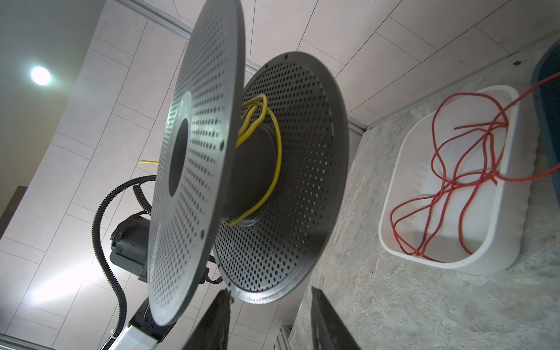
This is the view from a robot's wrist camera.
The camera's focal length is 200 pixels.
How deep is the white tray @ (x=494, y=215) relative to the fingertips, in the gripper's pointing direction?
Approximately 0.113 meters.
Looking at the image, is the white tray @ (x=494, y=215) situated on the gripper's left or right?
Right.
How far away from the fingertips is the dark grey perforated spool @ (x=267, y=254)?
Approximately 0.046 meters.
